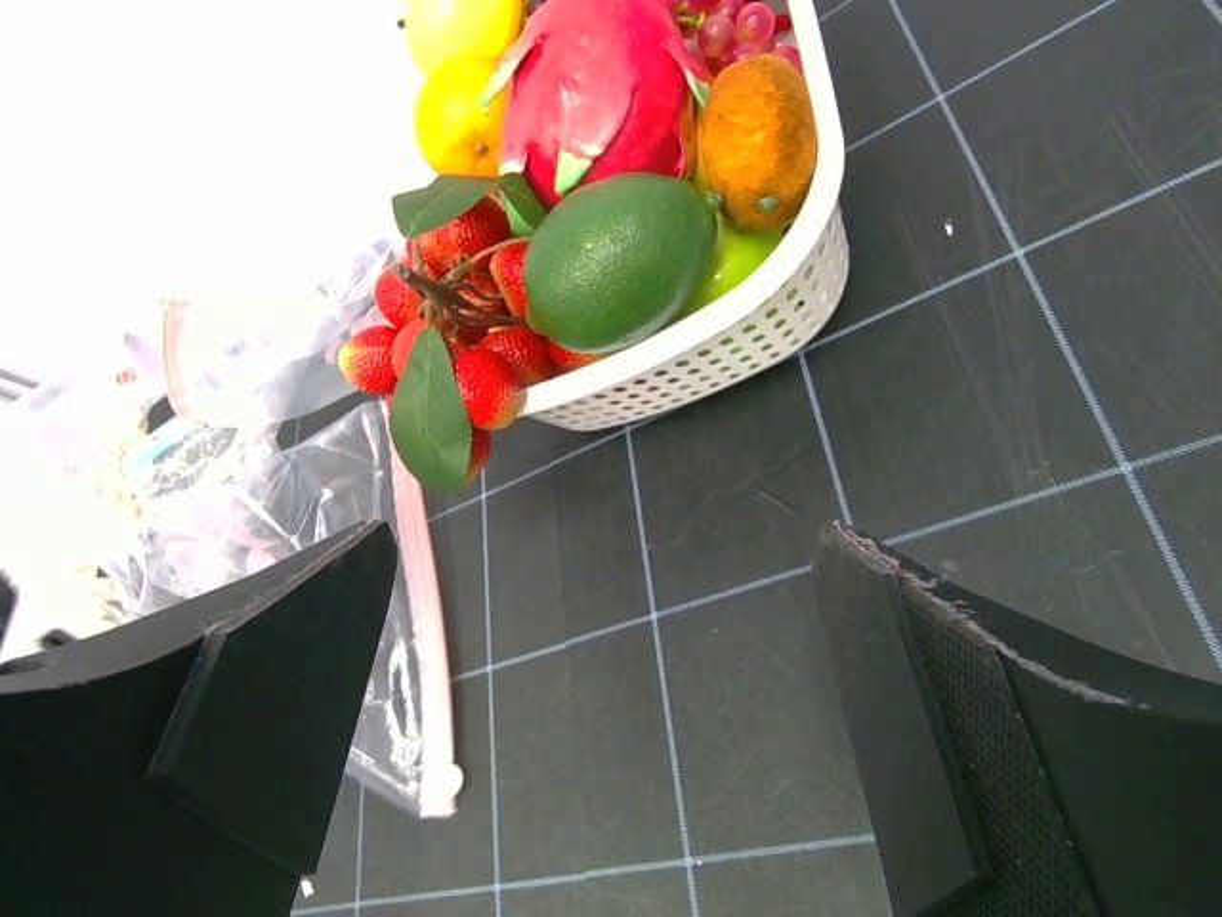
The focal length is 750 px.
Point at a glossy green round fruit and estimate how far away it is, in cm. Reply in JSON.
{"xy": [621, 253], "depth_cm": 28.0}
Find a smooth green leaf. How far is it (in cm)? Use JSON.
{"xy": [524, 209], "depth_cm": 33.7}
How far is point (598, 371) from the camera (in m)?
0.325
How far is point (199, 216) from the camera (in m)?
0.653
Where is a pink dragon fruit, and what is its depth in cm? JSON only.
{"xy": [604, 71], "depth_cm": 31.0}
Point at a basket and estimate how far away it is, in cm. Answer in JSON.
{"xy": [770, 316], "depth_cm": 32.4}
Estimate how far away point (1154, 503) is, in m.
0.265
